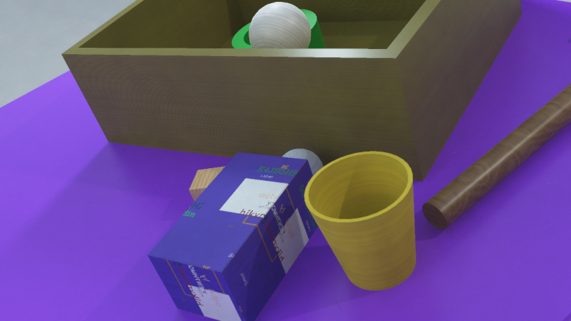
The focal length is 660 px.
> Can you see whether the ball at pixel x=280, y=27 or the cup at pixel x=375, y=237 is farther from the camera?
ball
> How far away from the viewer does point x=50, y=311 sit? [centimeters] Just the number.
56.4
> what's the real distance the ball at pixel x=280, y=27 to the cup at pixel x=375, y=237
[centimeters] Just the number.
30.9
